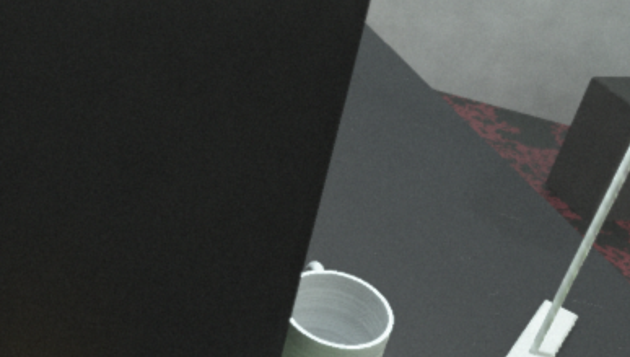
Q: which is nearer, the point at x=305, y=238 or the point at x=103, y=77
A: The point at x=103, y=77
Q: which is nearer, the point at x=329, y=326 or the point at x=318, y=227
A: The point at x=329, y=326
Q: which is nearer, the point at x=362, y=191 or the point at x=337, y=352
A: The point at x=337, y=352
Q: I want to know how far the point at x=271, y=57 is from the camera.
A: 33.9 centimetres
